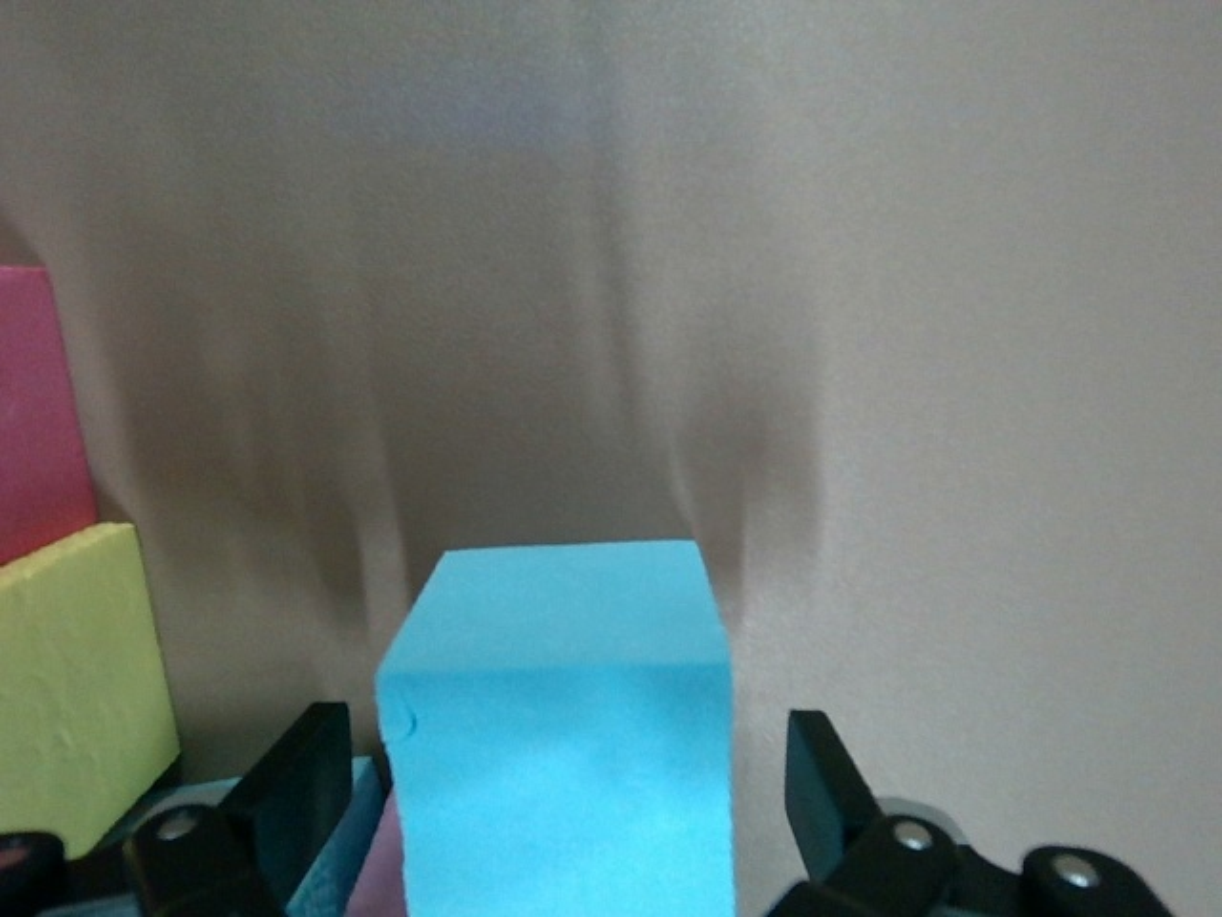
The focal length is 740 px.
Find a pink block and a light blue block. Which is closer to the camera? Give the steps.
Pink block: pixel (48, 505), depth: about 16.3 cm
Light blue block: pixel (554, 679), depth: about 11.5 cm
Depths: 11.5 < 16.3
Closer to the camera: light blue block
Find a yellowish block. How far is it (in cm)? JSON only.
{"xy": [86, 717], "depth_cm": 15.9}
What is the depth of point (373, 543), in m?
0.179
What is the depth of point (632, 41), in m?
0.155
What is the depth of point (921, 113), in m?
0.159
